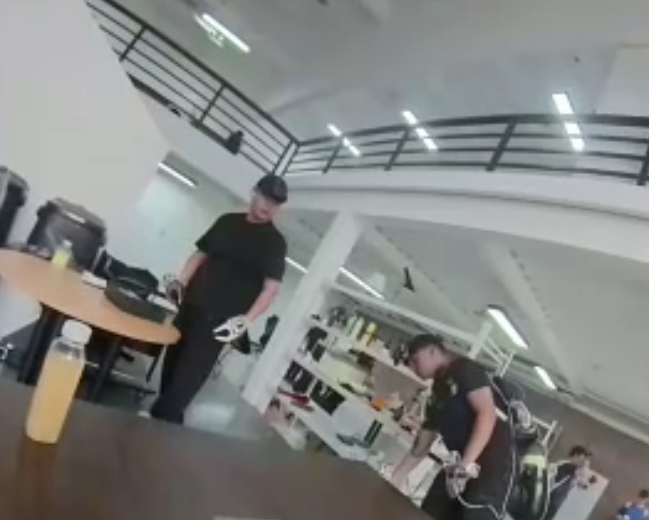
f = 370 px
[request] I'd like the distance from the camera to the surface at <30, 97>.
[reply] 280.1 centimeters
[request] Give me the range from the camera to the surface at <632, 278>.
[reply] 193.3 centimeters
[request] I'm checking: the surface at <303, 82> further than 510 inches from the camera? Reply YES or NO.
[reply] NO
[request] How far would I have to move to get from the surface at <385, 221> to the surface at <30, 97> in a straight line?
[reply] 332.0 centimeters
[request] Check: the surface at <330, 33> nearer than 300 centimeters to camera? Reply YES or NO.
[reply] NO
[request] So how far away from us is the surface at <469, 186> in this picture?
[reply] 280.5 centimeters
